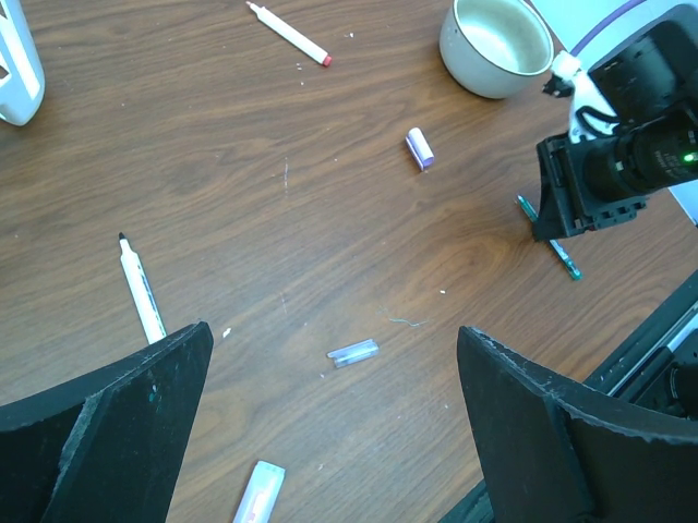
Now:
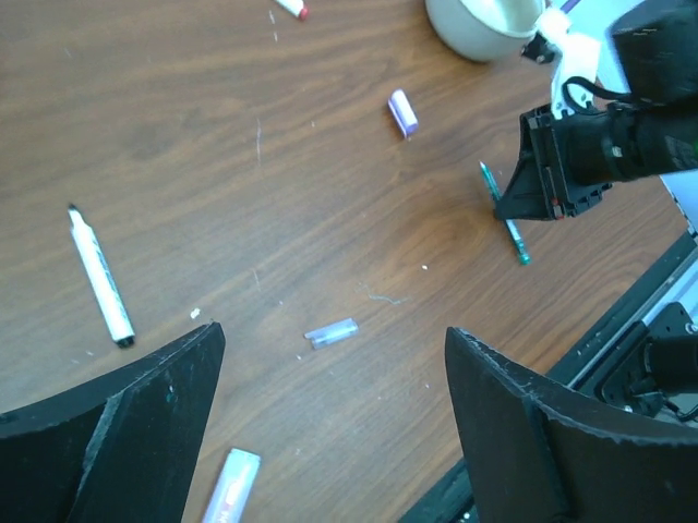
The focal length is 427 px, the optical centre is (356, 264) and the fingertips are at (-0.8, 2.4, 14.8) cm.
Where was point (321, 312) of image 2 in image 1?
[343, 333]
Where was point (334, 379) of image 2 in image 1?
[355, 397]
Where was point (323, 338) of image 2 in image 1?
[344, 357]
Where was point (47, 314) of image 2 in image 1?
[97, 331]
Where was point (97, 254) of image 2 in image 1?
[141, 278]
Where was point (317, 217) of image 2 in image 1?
[340, 244]
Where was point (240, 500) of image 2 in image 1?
[266, 511]
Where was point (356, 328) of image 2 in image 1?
[376, 349]
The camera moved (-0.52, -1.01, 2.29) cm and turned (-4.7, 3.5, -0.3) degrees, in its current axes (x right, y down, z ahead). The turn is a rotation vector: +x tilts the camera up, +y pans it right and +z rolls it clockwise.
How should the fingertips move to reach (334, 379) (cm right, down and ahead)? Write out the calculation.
Same point in image 1: (355, 397)
Lens distortion: small
Corrected for the turn = (355, 397) rotated by (4.7, -3.5, 0.3) degrees = (329, 360)
Parallax in y = 360 − 379 = -19 px
Pixels from centre = 360 − 264 = 96 px
Depth = (focal length × move down − pixels from centre × move ahead) ÷ parallax = (427 × (-1.01) − 96 × 2.29) ÷ (-19) = (-431.27 − 219.84) ÷ (-19) = -651.11 ÷ (-19) = 34.3 cm
Right of the camera = (x − centre x) × depth ÷ focal length = (334 − 356) × 34.3 ÷ 427 = -1.8 cm
Down from the camera = (y − centre y) × depth ÷ focal length = (379 − 264) × 34.3 ÷ 427 = 9.2 cm
Offset = (right, down, depth) − fingertips = (-1.8, 9.2, 34.3) − (-0.8, 2.4, 14.8) = (-1.0, 6.8, 19.5) cm
Would the fingertips close on that exact spot? no
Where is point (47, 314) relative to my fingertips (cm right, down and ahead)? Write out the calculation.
Same point in image 1: (97, 331)
Lens distortion: small
Corrected for the turn = (97, 331) rotated by (4.7, -3.5, 0.3) degrees = (62, 296)
Parallax in y = 296 − 314 = -18 px
Pixels from centre = 296 − 264 = 32 px
Depth = (focal length × move down − pixels from centre × move ahead) ÷ parallax = (427 × (-1.01) − 32 × 2.29) ÷ (-18) = (-431.27 − 73.28) ÷ (-18) = -504.55 ÷ (-18) = 28.0 cm
Right of the camera ≈ -20.6 cm
Down from the camera ≈ 3.3 cm
Offset = (right, down, depth) − fingertips = (-20.6, 3.3, 28.0) − (-0.8, 2.4, 14.8) = (-19.8, 0.9, 13.2) cm
Would the fingertips close on that exact spot? no
